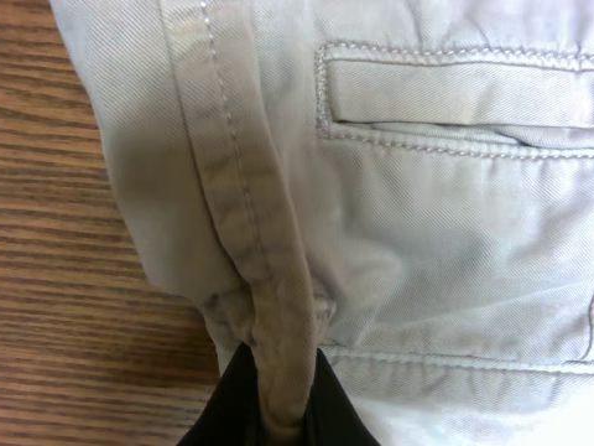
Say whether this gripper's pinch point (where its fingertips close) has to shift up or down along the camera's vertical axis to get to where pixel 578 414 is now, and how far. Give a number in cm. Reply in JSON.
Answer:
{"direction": "down", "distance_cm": 2.1}

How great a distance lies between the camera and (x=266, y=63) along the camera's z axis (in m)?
0.101

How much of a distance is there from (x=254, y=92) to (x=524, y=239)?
3.16 inches

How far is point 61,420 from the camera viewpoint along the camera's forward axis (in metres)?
0.109

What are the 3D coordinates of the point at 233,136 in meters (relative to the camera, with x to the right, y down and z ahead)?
(-0.016, -0.021, 0.097)

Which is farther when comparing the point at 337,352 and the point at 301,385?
the point at 337,352

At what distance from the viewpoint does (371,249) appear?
10.7cm

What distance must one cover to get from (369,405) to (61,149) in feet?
0.354

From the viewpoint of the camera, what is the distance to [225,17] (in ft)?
0.314

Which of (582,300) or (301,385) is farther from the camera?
(582,300)

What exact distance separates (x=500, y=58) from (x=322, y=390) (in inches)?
3.60

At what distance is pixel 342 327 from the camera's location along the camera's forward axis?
4.27 inches

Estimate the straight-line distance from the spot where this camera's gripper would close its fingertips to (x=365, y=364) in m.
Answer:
0.028

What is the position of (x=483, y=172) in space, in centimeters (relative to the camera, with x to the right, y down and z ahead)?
(4.8, -1.3, 10.6)

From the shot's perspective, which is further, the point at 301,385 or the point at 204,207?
the point at 204,207

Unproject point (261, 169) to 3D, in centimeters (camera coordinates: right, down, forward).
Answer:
(-0.9, -1.3, 9.8)

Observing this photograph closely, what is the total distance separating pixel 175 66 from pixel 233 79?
1.4cm

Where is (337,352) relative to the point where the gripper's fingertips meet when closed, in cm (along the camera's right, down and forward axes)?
(1.5, 0.1, 1.4)

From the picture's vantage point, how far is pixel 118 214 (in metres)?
0.104

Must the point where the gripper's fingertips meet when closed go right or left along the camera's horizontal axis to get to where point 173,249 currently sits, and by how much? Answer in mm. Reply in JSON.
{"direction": "left", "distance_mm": 28}

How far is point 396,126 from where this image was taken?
10.5cm

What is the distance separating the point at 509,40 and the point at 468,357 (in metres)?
0.084

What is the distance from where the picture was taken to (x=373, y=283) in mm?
108

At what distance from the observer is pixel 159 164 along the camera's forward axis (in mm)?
99

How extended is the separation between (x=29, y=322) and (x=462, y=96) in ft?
0.427
